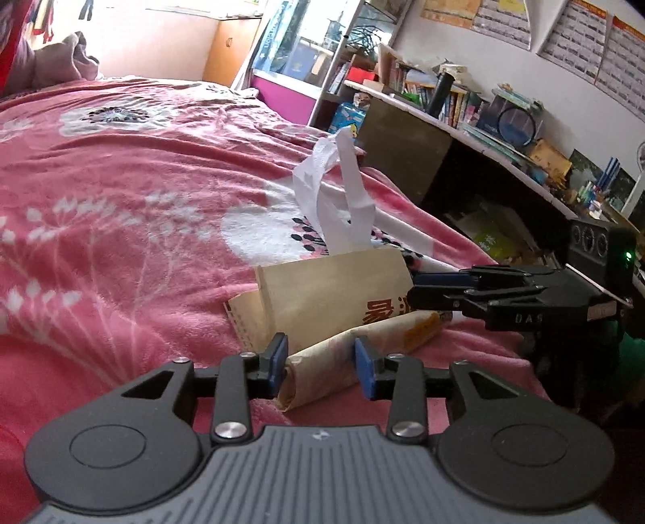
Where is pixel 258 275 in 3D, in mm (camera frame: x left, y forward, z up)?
(34, 165, -4)

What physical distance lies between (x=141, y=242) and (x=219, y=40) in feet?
11.227

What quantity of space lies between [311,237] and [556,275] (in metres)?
0.233

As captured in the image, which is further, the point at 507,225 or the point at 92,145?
the point at 507,225

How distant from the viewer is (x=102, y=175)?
0.215 m

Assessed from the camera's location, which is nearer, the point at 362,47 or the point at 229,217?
the point at 229,217

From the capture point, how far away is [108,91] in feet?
1.538

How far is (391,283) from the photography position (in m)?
0.220

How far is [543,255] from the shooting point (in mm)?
857

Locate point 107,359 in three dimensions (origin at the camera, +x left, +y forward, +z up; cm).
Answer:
(10.0, 11.2, -4.3)

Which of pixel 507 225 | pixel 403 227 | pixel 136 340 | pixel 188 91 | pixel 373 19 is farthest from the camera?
pixel 373 19

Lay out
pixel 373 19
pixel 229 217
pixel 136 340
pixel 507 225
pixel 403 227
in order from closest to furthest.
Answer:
pixel 136 340, pixel 229 217, pixel 403 227, pixel 507 225, pixel 373 19

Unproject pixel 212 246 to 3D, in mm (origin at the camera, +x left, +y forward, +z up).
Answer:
(76, 206, 15)

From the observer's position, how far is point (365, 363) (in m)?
0.112

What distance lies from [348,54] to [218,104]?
1.304 metres

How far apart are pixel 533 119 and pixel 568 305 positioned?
1.138 m

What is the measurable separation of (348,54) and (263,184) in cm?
162.1

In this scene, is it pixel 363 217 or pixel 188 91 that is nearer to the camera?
pixel 363 217

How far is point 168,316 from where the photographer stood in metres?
0.150

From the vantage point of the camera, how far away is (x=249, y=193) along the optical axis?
27.6 centimetres

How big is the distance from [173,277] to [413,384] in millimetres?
152

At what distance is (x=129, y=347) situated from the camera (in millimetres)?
122

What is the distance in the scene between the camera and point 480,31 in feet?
3.379
